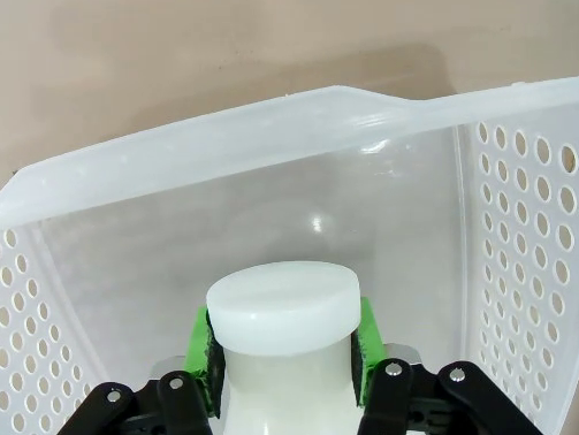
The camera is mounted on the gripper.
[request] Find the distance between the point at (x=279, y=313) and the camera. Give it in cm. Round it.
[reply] I'd say 12 cm.
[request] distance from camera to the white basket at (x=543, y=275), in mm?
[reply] Estimated at 121 mm.
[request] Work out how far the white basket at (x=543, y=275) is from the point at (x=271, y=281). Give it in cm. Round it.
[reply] It comes to 9 cm.
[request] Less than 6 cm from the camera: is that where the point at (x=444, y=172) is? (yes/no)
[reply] no
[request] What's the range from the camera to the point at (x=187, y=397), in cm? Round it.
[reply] That's 9 cm.
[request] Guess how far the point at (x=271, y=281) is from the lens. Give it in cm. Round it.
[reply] Around 13 cm.
